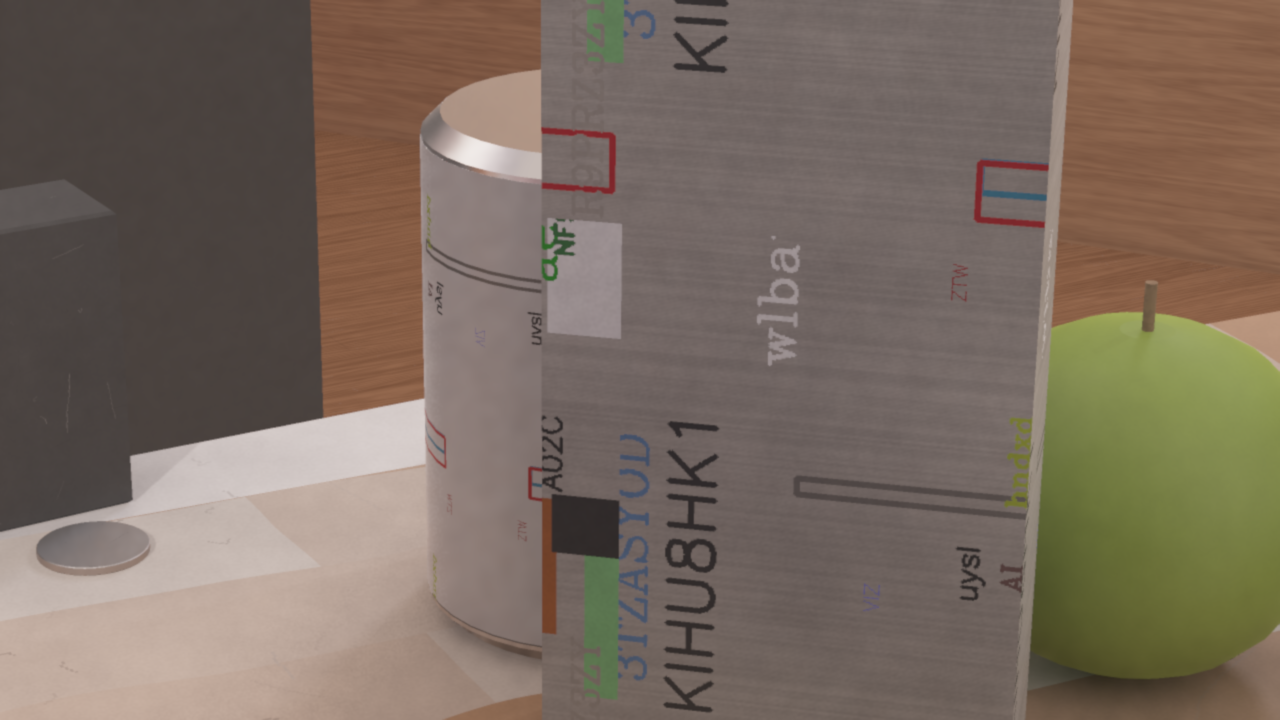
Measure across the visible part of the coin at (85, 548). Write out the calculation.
Real span ≈ 2.5 cm
Edges: (36, 548), (149, 548)
Span in pixels = 149 - 36 = 113 px
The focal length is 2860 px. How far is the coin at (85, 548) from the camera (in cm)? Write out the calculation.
Depth = focal length · real span / span in pixels = 2860 · 2.5 / 113 = 63.3 cm
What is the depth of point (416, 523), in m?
0.660
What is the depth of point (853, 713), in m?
0.529
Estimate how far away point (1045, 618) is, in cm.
56.6
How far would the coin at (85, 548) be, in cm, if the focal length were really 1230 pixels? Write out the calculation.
Depth = focal length · real span / span in pixels = 1230 · 2.5 / 113 = 27.2 cm
